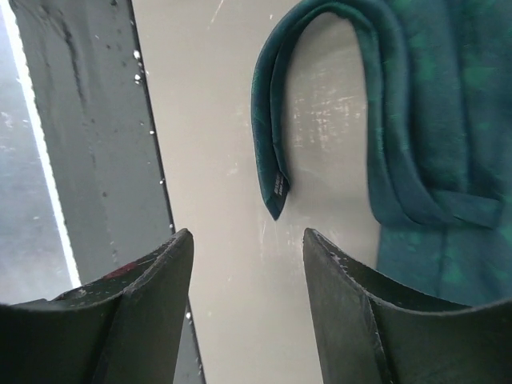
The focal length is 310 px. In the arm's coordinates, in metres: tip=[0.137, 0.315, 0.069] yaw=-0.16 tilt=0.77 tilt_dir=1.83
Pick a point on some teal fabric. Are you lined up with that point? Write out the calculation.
Teal fabric: at (438, 55)
Spot straight below the gripper: (274, 216)
Offset right in the picture ≈ 0.078 m
Offset up in the picture ≈ 0.086 m
Picture right, in the arm's axes = (cos(yaw), sin(yaw)) = (cos(-0.16), sin(-0.16)) = (0.987, -0.159)
Picture up, in the arm's axes = (-sin(yaw), cos(yaw)) = (0.159, 0.987)
Move = offset right × picture right + offset up × picture up = 0.078 × (0.987, -0.159) + 0.086 × (0.159, 0.987) = (0.091, 0.072) m
Target = tip + move = (0.137, 0.315) + (0.091, 0.072) = (0.228, 0.387) m
Length of the move = √(0.091² + 0.072²) = 0.116 m
Lined up (within 0.02 m)? 0.116 ≥ 0.02, so no
